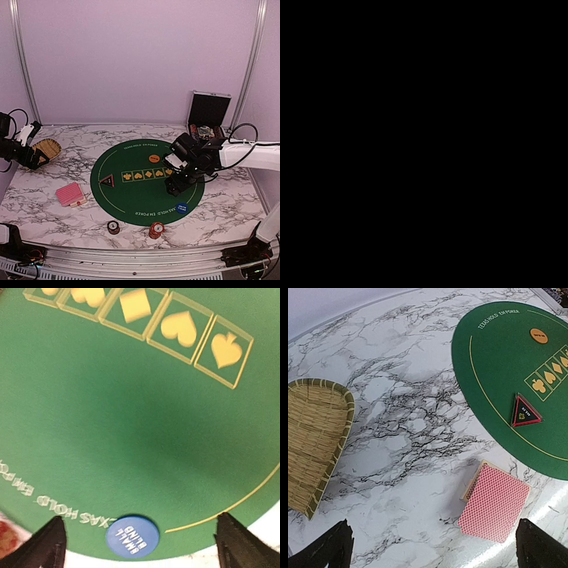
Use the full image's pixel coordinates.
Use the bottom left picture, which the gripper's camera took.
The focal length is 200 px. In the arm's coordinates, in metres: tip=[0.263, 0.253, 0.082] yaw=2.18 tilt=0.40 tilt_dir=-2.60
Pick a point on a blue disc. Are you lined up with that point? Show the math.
Blue disc: pixel (131, 540)
Where the gripper would land: (138, 482)
Offset right in the image ≈ -0.007 m
Offset up in the image ≈ -0.057 m
Image right, in the arm's axes = (cos(yaw), sin(yaw)) = (cos(2.18), sin(2.18)) = (-0.572, 0.820)
Image up, in the arm's axes = (-sin(yaw), cos(yaw)) = (-0.820, -0.572)
Move = offset right × image right + offset up × image up = -0.007 × (-0.572, 0.820) + (-0.057) × (-0.820, -0.572) = (0.051, 0.027) m
Goal = tip + move = (0.263, 0.253) + (0.051, 0.027) = (0.314, 0.280) m
Distance to move = √(0.051² + 0.027²) = 0.058 m
Lined up (within 0.02 m)? 0.058 ≥ 0.02, so no
